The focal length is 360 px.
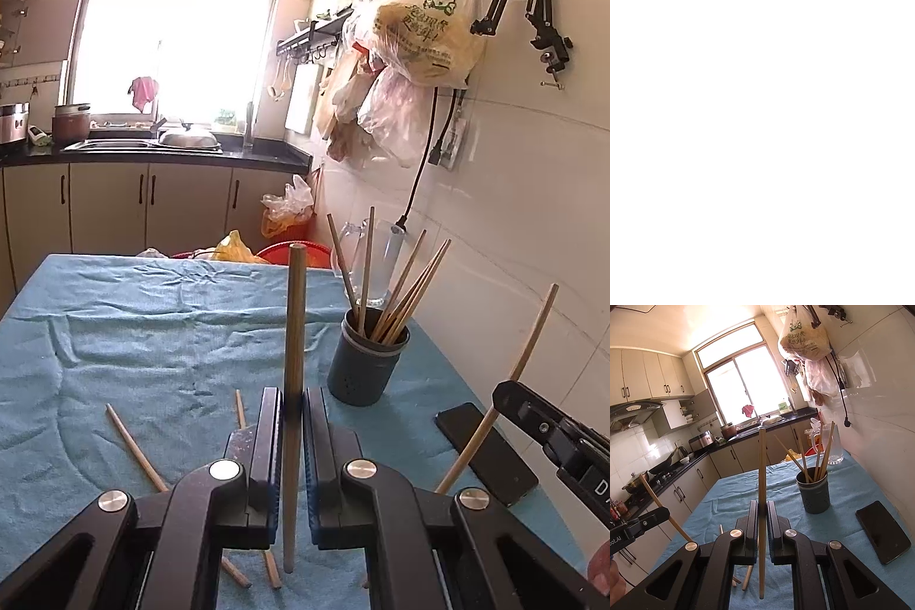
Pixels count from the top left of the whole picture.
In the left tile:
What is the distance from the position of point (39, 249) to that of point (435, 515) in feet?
6.051

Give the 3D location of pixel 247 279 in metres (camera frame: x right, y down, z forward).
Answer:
(-0.108, -0.048, 0.674)

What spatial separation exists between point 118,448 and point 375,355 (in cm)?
29.3

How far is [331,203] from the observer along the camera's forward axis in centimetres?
133.5

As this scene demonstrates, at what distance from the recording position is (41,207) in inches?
50.07

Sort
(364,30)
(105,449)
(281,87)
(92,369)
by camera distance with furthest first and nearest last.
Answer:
(281,87), (364,30), (92,369), (105,449)

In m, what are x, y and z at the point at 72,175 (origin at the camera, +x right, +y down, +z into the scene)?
(-0.996, -0.558, 1.261)

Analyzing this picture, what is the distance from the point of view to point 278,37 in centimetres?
163.2

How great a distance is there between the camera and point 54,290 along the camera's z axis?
1.630 ft

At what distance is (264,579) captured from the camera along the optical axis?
0.231m

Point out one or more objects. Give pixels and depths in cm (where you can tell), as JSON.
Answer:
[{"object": "dark grey holder", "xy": [369, 359], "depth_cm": 40.5}, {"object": "wooden chopstick", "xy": [294, 324]}, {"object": "blue tablecloth", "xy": [119, 336], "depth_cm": 45.0}]

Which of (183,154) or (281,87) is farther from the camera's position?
(281,87)

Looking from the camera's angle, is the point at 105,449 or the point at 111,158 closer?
the point at 105,449

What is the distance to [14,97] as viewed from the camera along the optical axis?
1298mm

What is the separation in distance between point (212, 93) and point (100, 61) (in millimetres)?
721

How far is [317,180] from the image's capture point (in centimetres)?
146.0

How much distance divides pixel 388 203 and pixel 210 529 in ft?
3.277

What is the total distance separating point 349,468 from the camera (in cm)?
8.2
